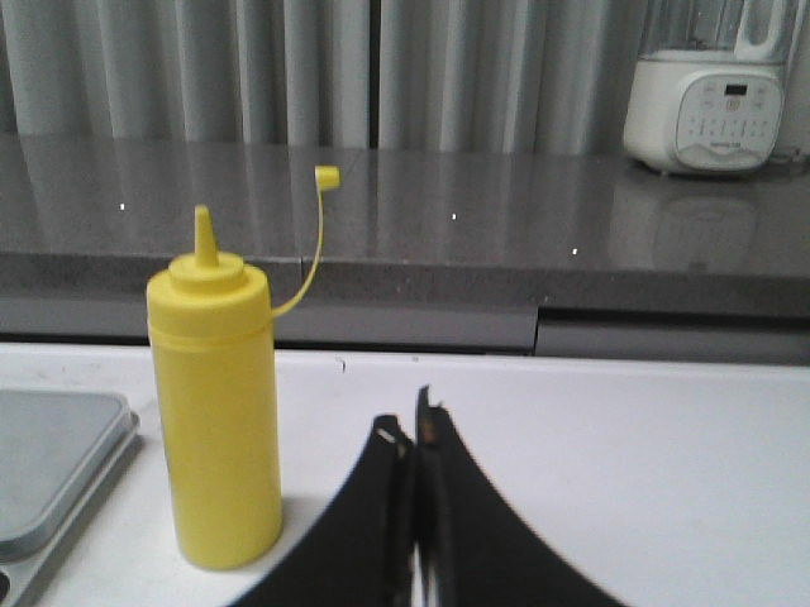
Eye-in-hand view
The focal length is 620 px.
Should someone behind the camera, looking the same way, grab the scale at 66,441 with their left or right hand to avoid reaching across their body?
Left

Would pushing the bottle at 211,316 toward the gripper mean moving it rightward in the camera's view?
Yes

